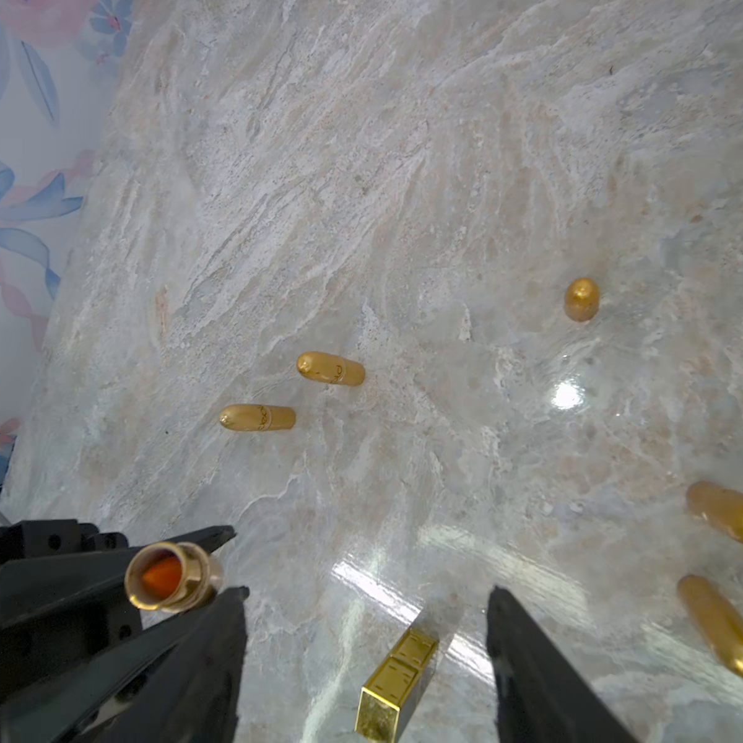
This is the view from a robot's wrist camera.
Input: The square tube at (395, 685): how far in front of the fingers, along the direction the hand points? Roughly is fine.
Output: 7 cm
Input: In the wrist camera, up or down from the end effector centerline, how far is the square tube at (395, 685)? Roughly is fine.
Output: Down: 16 cm
Input: On which side, left or right, of the fingers is the square tube at (395, 685)?
Output: Right
